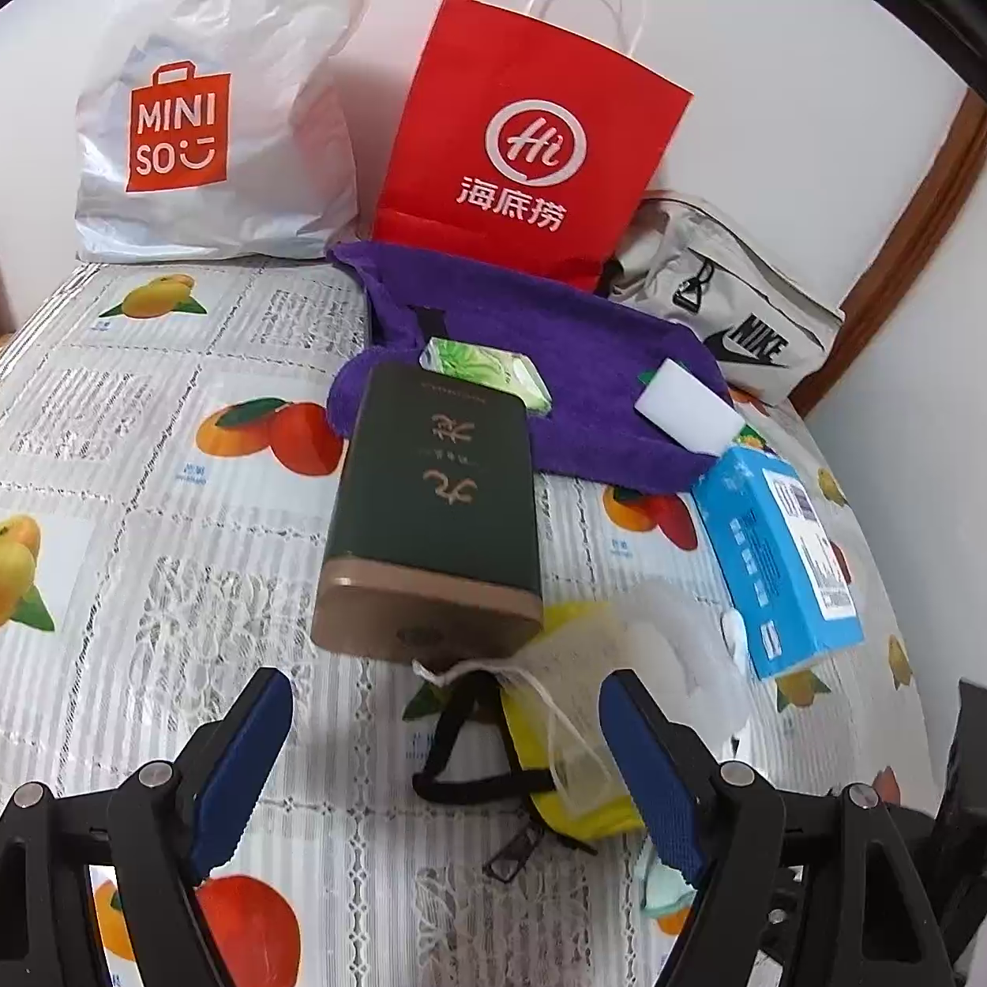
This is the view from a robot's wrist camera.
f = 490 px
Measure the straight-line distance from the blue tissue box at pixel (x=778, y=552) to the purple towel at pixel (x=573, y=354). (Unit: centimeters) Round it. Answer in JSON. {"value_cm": 24}
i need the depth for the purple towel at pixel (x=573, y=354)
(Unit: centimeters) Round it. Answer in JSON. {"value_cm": 39}
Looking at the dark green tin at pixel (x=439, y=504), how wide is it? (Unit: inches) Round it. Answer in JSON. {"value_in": 3}
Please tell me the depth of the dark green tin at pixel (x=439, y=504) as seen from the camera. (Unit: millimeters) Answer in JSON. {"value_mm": 177}
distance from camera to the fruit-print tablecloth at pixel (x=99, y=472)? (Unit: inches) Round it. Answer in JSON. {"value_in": 8}
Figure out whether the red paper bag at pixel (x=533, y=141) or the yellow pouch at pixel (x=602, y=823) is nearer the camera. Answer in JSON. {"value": "yellow pouch"}
